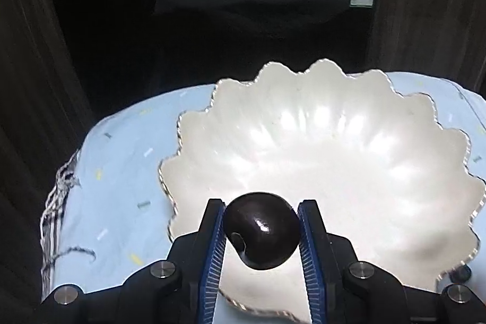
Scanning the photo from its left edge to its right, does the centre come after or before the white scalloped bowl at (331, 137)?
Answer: before
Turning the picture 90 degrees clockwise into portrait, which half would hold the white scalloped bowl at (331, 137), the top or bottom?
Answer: bottom
